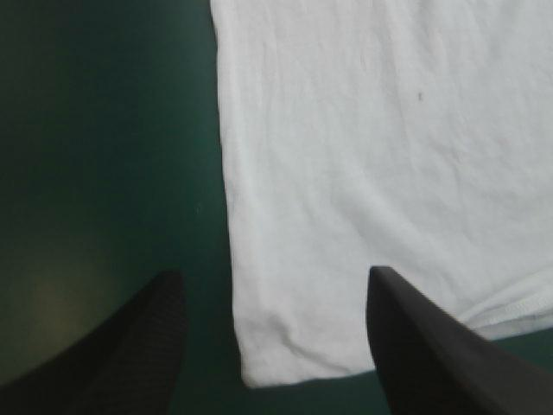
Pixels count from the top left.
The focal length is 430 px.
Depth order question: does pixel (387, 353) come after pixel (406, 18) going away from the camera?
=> no
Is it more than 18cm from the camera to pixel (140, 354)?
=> no
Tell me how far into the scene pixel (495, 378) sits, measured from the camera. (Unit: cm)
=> ~6.7cm
